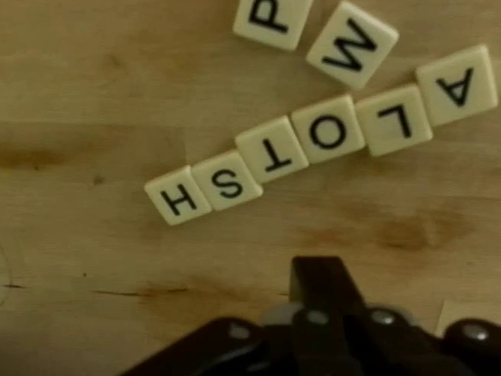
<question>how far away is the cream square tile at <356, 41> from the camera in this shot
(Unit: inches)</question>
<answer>6.1 inches</answer>
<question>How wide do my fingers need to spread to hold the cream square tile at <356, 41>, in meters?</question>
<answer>0.019 meters</answer>
